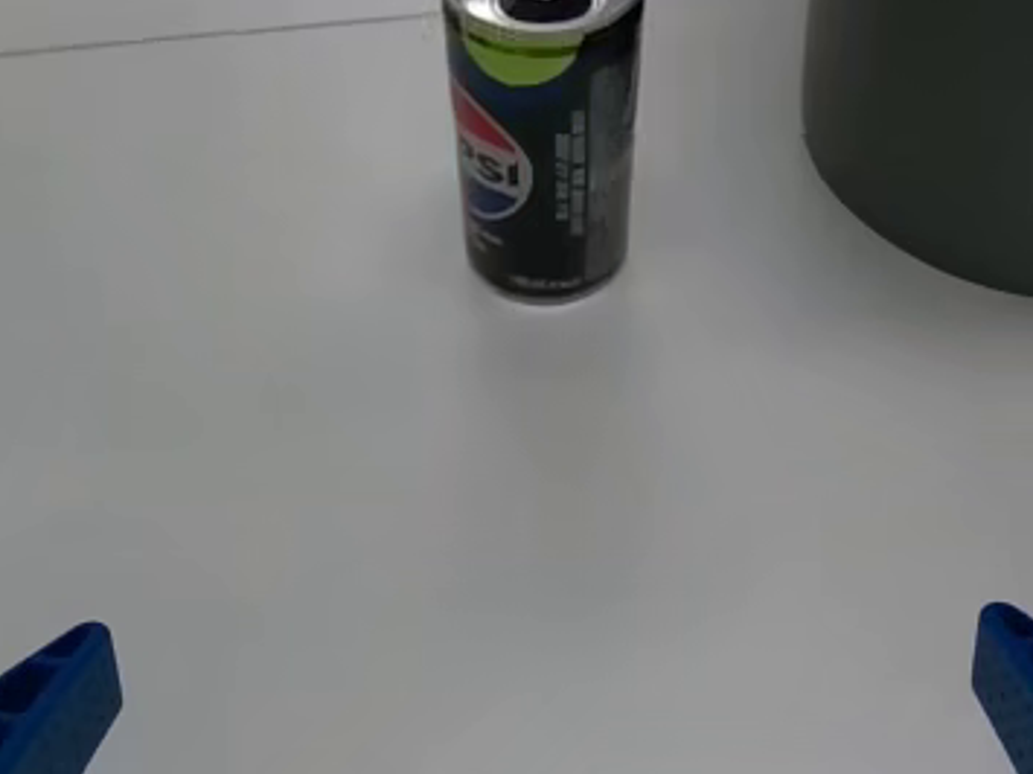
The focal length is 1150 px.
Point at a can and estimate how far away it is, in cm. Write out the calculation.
Position in the image: (539, 114)
Endpoints: (452, 109), (635, 109)
Size in pixels = 635 − 452 = 183 px
Real size ≈ 5.0 cm
Depth = focal length × real size ÷ size in pixels = 1150 × 5.0 ÷ 183 = 31.4 cm
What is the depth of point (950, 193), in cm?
33.4
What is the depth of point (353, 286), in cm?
35.7
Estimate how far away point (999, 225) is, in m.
0.334
